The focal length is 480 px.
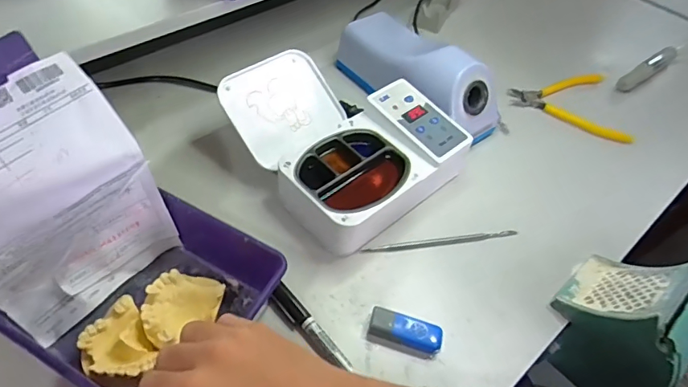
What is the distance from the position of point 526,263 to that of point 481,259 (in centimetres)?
4.5

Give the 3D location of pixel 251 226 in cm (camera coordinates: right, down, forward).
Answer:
(-9.4, 3.3, 48.1)

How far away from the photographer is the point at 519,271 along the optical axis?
1.565 ft

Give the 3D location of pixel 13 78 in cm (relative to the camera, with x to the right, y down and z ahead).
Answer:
(-22.8, -8.0, 31.1)

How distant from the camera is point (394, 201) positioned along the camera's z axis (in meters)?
0.47

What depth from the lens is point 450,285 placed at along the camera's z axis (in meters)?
0.46

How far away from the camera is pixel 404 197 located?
0.47m

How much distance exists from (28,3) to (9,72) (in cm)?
22.7

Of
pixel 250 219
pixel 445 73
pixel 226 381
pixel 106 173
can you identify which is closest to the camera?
pixel 226 381

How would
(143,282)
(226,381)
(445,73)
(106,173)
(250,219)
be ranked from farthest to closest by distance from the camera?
1. (445,73)
2. (250,219)
3. (143,282)
4. (106,173)
5. (226,381)

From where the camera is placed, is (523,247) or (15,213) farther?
(523,247)

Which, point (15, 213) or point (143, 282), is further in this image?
point (143, 282)

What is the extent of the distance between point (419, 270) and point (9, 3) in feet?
1.63

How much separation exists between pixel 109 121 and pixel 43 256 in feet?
0.39

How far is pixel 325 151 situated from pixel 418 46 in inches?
7.65

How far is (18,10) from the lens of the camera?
463mm

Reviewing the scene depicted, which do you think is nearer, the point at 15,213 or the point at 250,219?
the point at 15,213

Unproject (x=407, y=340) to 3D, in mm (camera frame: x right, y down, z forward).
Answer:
(53, 125, 416)

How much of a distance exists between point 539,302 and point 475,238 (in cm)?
8.0

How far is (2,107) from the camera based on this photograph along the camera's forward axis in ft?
1.00

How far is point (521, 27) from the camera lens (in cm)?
116.2

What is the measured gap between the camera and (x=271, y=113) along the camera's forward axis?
512 millimetres

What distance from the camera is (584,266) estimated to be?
1.621 ft
